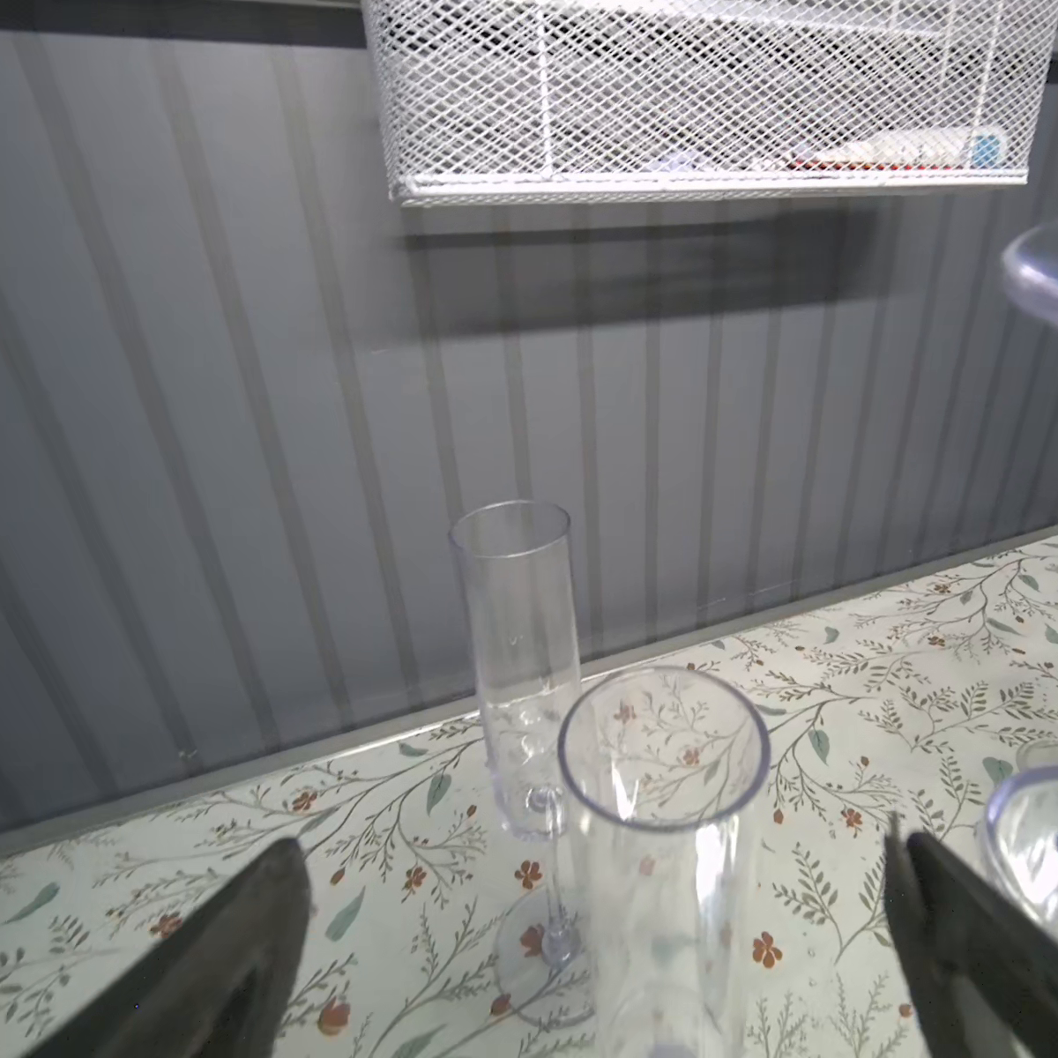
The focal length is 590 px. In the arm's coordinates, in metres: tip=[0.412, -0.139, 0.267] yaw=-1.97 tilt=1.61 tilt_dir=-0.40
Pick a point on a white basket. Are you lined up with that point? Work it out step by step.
White basket: at (542, 100)
Where the gripper would land, going straight down: below the image
Offset right in the image ≈ -0.015 m
Offset up in the image ≈ 0.263 m
Image right, in the arm's axes = (cos(yaw), sin(yaw)) = (cos(-1.97), sin(-1.97)) = (-0.389, -0.921)
Image up, in the arm's axes = (-sin(yaw), cos(yaw)) = (0.921, -0.389)
Move = offset right · image right + offset up · image up = -0.015 · (-0.389, -0.921) + 0.263 · (0.921, -0.389) = (0.248, -0.088) m
New position = tip + move = (0.412, -0.139) + (0.248, -0.088) = (0.660, -0.227) m
Distance to move = √(0.248² + (-0.088)²) = 0.263 m
Lined up (within 0.02 m)? 0.263 ≥ 0.02, so no
